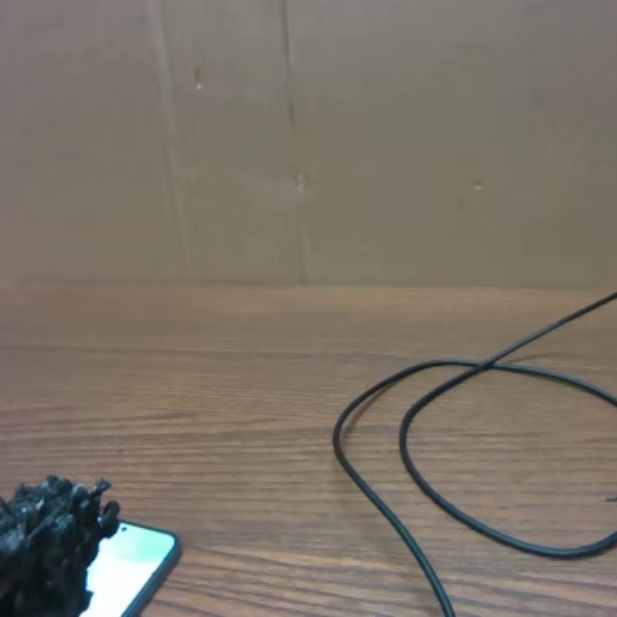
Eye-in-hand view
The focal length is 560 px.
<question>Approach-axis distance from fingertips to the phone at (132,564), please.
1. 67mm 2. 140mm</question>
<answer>2</answer>
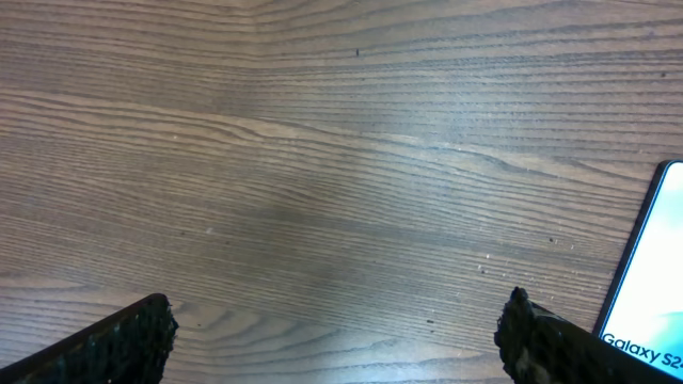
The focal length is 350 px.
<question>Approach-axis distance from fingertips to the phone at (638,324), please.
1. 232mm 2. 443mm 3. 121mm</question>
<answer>3</answer>
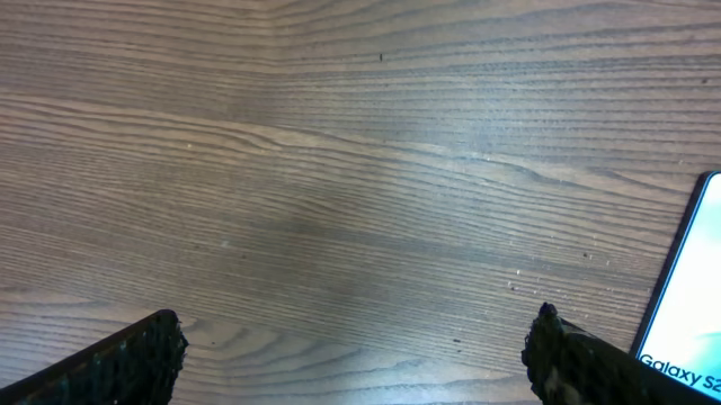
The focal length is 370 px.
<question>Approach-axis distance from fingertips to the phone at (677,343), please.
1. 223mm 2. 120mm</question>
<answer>2</answer>
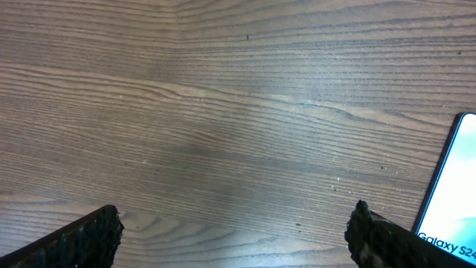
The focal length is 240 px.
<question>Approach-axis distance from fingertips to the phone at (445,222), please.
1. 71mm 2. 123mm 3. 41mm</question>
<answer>2</answer>
